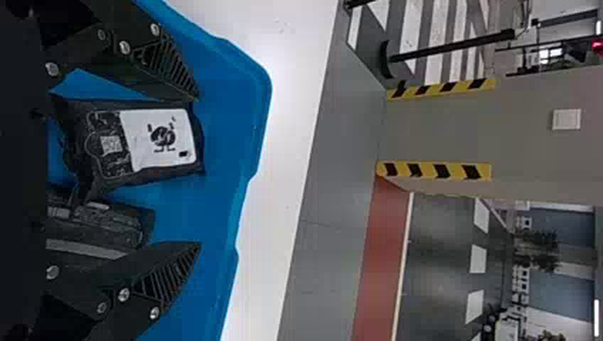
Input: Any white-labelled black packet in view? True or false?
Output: true
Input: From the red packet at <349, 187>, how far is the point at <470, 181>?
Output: not in frame
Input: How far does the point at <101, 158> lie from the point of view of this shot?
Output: approx. 239 millimeters
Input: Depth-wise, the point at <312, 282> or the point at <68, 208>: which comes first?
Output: the point at <68, 208>
